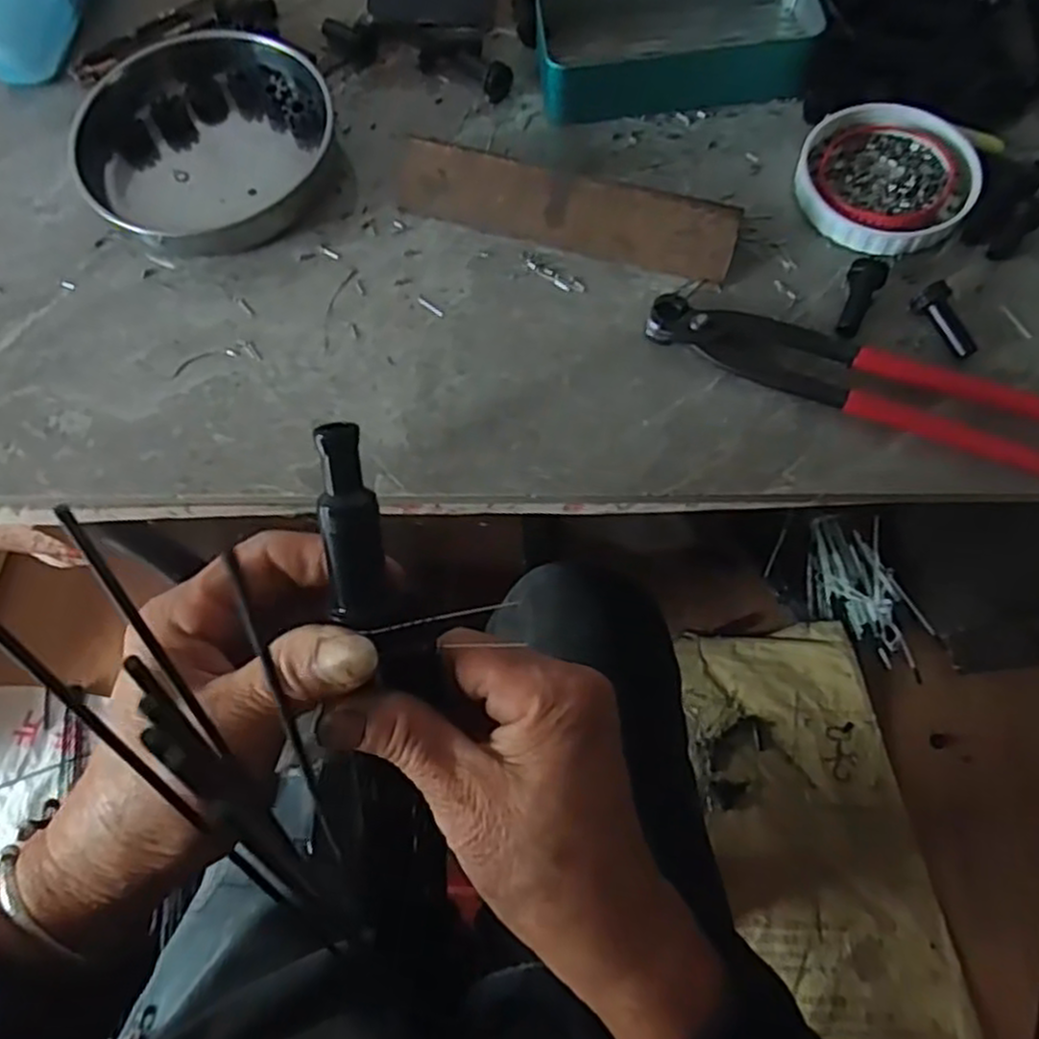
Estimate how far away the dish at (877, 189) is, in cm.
39.6
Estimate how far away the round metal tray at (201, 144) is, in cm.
42.2
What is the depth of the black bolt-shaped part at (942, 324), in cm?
36.5
